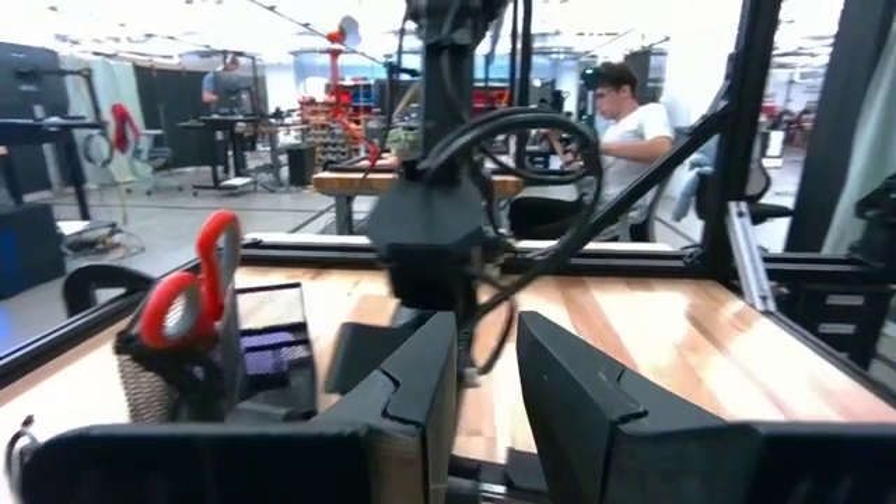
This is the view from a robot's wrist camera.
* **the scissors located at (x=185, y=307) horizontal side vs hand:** left
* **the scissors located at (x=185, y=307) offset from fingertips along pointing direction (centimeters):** 11.5
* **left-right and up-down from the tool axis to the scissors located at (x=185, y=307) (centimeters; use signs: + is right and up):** (-15.0, -5.1)
